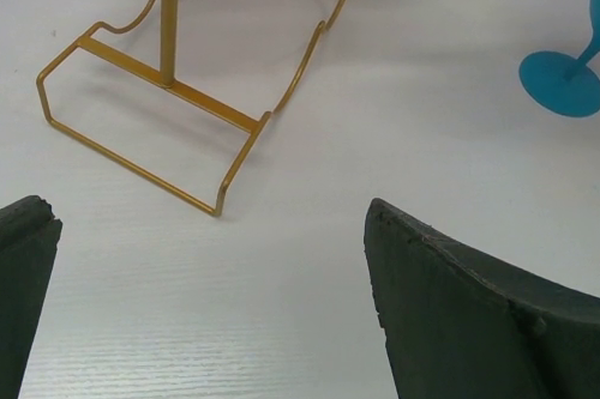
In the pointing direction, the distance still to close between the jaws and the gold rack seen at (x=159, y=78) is 188 mm.
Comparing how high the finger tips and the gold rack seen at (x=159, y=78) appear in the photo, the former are lower.
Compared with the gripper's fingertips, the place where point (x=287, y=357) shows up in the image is lower.
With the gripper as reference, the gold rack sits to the left.
